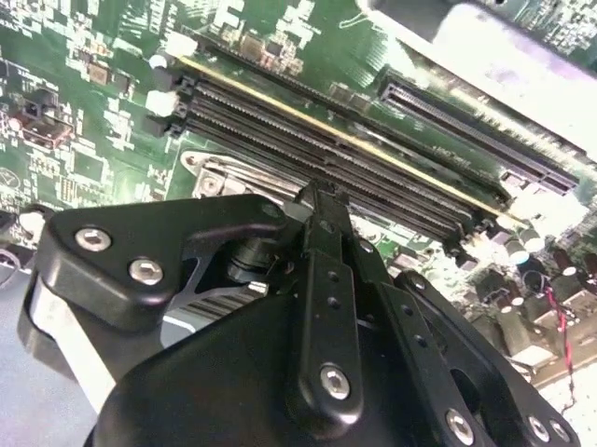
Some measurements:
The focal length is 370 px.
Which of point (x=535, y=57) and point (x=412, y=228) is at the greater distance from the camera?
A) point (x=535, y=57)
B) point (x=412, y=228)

B

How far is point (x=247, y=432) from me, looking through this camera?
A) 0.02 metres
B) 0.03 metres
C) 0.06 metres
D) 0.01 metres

C

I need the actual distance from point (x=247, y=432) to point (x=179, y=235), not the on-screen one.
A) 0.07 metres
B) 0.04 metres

B

